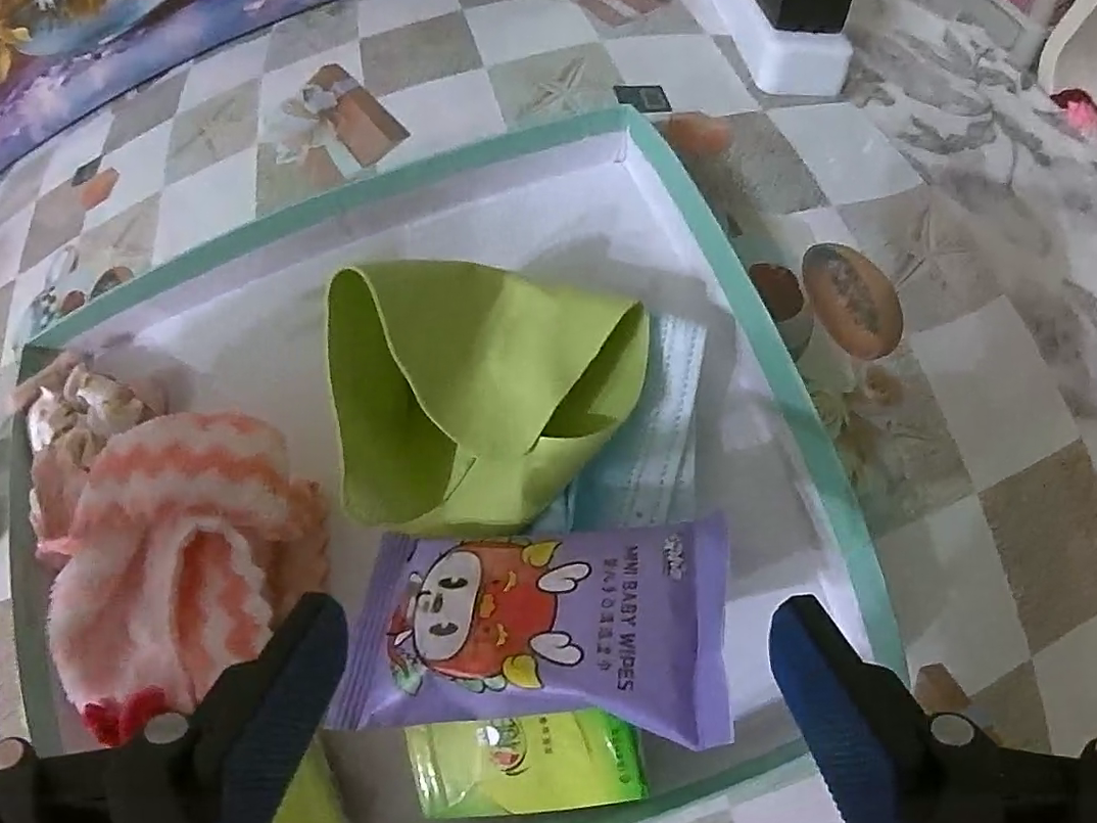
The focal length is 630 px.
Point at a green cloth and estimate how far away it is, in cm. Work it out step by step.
Location: (471, 381)
Edges: (329, 399), (638, 399)
Size in pixels = 638 − 329 = 309 px
Actual size ≈ 8.3 cm
Depth = focal length × actual size / size in pixels = 630 × 8.3 / 309 = 16.9 cm
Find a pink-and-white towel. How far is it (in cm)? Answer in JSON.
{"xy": [176, 527], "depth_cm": 15.6}
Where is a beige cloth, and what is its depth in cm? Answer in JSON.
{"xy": [76, 407], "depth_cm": 20.3}
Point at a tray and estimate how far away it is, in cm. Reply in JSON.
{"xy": [785, 372], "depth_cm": 18.4}
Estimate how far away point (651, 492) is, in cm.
18.3
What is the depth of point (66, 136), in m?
0.319
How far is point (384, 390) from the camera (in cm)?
15.5
